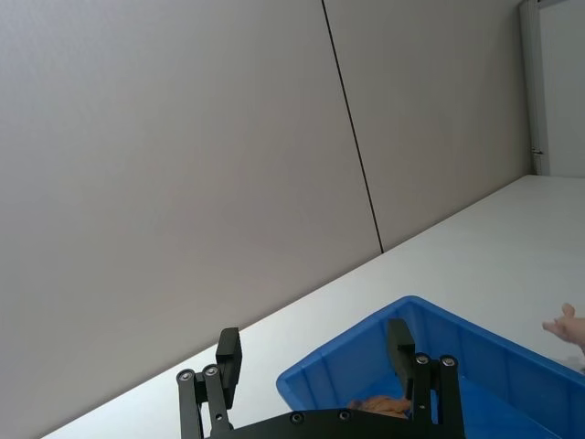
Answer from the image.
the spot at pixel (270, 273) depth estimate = 0.563 m
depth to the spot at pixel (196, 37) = 0.466 m
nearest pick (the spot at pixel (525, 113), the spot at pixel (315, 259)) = The spot at pixel (315, 259)
